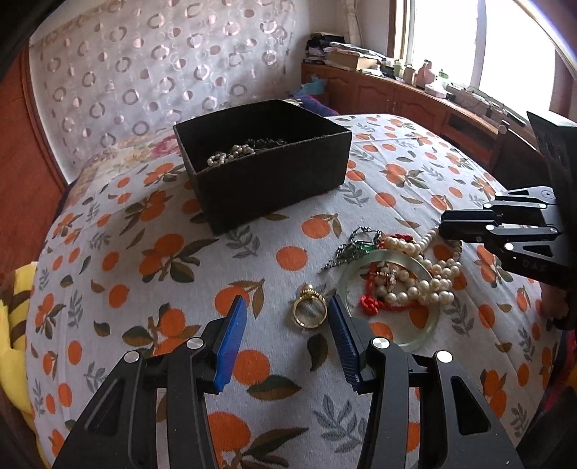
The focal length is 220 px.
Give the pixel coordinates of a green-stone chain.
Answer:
[356, 248]

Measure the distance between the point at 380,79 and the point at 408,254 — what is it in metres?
1.58

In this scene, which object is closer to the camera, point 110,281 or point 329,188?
point 110,281

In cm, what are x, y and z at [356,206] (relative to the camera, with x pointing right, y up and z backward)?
(5.9, 3.3, -18.3)

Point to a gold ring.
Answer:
[309, 311]

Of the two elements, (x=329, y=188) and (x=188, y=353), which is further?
(x=329, y=188)

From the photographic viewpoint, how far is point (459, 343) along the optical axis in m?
0.10

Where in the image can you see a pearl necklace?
(445, 285)

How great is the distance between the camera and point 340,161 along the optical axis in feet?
0.57

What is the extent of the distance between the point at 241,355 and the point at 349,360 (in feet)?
0.21

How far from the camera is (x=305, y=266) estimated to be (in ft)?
0.48

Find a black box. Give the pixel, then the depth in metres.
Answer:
[267, 162], 0.140 metres

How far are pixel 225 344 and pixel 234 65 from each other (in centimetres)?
213.4

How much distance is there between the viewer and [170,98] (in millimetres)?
1371

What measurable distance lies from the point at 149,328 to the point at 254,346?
7.1cm

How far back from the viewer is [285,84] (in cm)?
173.2

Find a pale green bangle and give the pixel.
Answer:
(393,296)

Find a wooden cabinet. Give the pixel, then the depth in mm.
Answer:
[414, 97], 961 mm

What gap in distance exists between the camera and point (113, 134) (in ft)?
4.22

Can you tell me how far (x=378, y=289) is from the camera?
13.1 centimetres

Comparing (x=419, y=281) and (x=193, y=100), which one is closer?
(x=419, y=281)

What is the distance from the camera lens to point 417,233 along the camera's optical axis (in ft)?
0.54

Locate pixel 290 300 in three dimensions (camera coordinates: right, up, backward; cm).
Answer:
(0.1, -3.3, -13.1)
